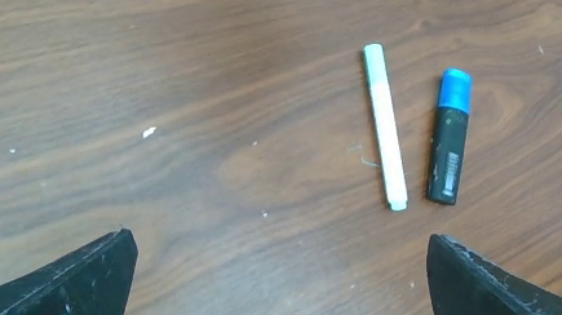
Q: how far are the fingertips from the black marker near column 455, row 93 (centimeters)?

28.2 centimeters

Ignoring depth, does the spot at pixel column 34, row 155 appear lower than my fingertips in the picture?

no

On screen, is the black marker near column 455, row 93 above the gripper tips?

yes

